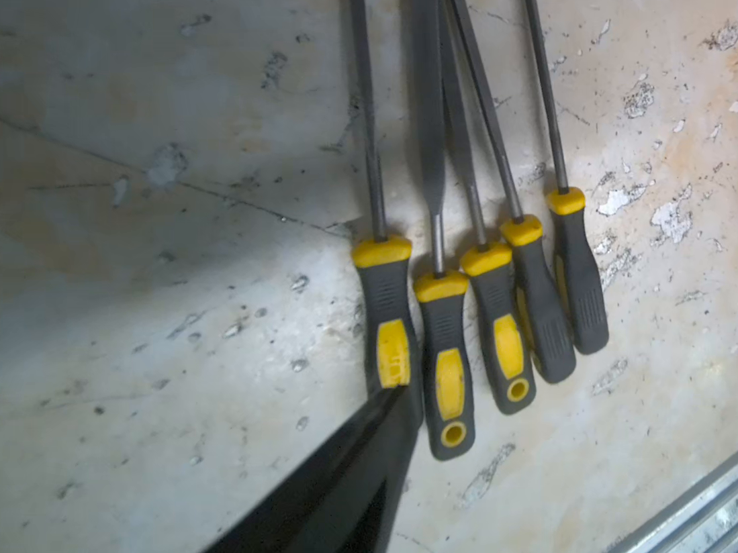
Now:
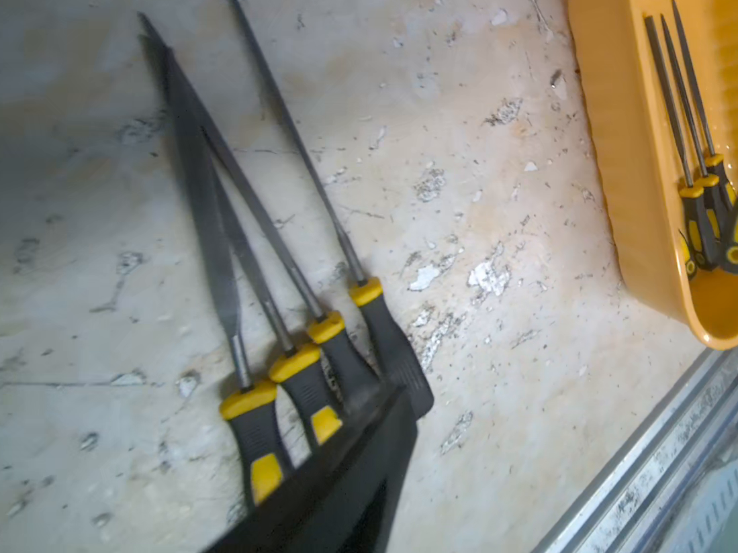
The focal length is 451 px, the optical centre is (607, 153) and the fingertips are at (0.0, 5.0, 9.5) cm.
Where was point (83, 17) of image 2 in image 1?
out of view
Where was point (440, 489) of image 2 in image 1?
[584, 430]
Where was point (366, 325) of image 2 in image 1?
[555, 238]
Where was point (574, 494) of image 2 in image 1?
[698, 475]
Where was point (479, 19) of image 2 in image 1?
out of view
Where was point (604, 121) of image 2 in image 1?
out of view
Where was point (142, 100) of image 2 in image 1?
out of view
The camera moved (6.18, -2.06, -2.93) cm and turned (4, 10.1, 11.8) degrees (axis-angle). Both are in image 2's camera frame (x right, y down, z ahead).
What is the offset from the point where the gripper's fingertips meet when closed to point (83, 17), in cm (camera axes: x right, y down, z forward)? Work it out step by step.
Same point in image 1: out of view, so can't triangulate
Depth by eye ≈ 14.3 cm
Right of the camera ≈ -16.7 cm
Down from the camera ≈ -4.1 cm
From the fingertips = (right, down, depth) - fingertips = (-16.7, -4.1, 14.3) - (0.0, 5.0, 9.5) = (-16.7, -9.1, 4.8) cm
Between the fingers? no
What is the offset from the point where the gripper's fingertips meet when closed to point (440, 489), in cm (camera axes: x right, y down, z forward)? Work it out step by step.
Same point in image 1: (584, 430)
Lens distortion: small
Corrected for the turn = (584, 430) rotated by (-4, -10.1, -11.8) degrees = (565, 487)
Shift in x = 565 - 440 = 125 px
Pixels from centre = 565 - 607 = -42 px
Depth = (focal length * move right - pixels from centre * move ahead) / shift = (451 * 6.18 - (-42) * (-2.93)) / 125 = (2787.18 - 123.06) / 125 = 2664.12 / 125 = 21.3 cm
Right of the camera ≈ -7.9 cm
Down from the camera ≈ 14.8 cm
From the fingertips = (right, down, depth) - fingertips = (-7.9, 14.8, 21.3) - (0.0, 5.0, 9.5) = (-7.9, 9.8, 11.8) cm
Between the fingers? no
